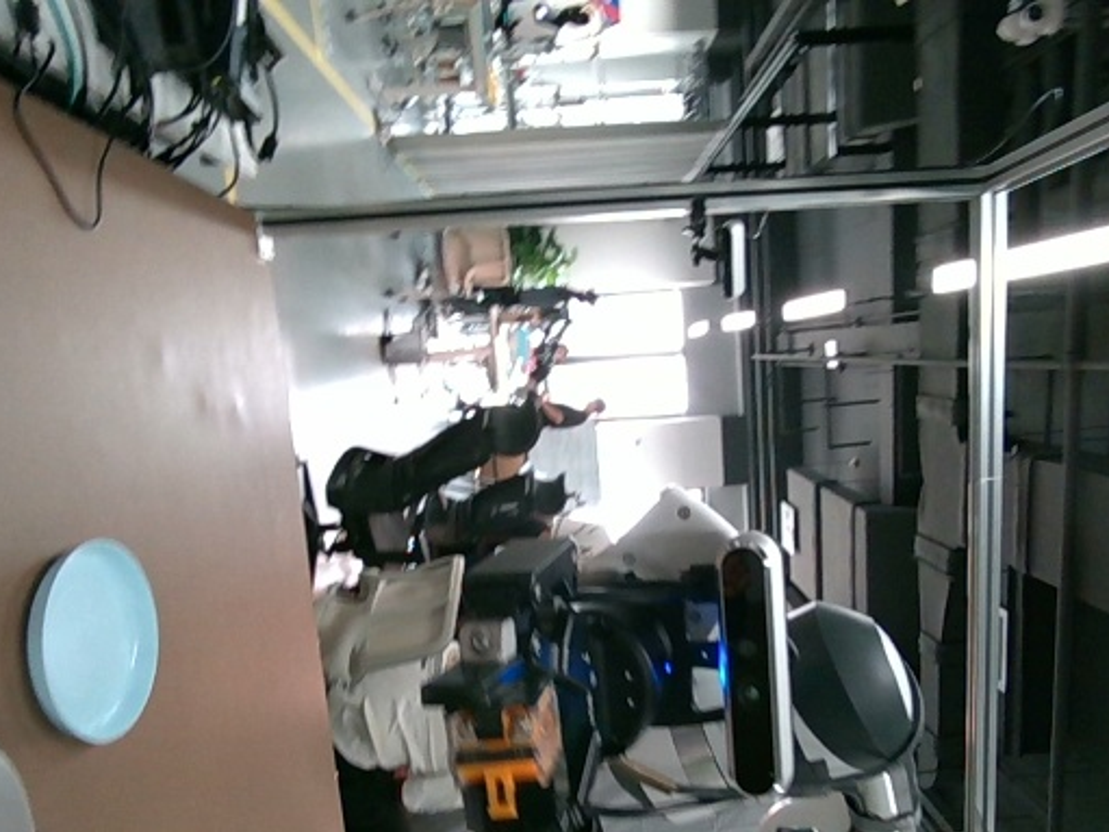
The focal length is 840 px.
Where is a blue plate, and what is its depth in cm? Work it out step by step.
Location: (92, 624)
Edges: (92, 541), (92, 744)
Apparent span = 744 - 541 = 203 px
Physical span ≈ 18.3 cm
Depth = focal length * physical span / apparent span = 840 * 18.3 / 203 = 75.7 cm
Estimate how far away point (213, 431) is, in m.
1.107
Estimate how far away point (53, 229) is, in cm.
77.6
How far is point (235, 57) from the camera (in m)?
1.056
